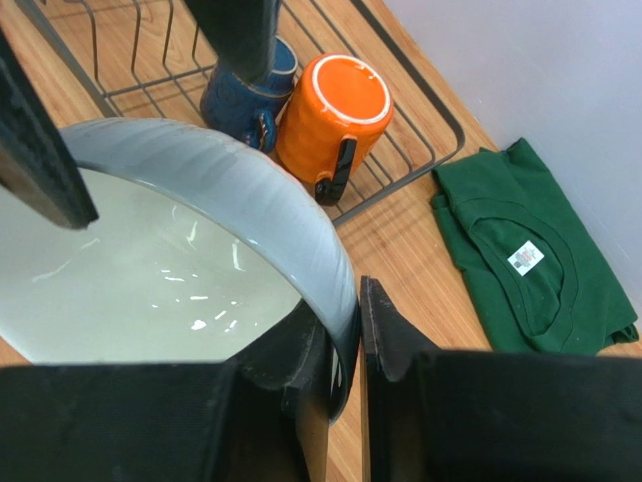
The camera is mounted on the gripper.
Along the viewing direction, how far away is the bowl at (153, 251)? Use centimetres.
17.0 centimetres
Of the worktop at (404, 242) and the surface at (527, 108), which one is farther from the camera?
the surface at (527, 108)
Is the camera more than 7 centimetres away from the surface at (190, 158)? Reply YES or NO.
YES
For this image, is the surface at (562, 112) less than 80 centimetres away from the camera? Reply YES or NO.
YES
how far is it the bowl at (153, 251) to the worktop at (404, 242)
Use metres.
0.323 metres
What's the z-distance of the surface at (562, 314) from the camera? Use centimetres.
46.5 centimetres
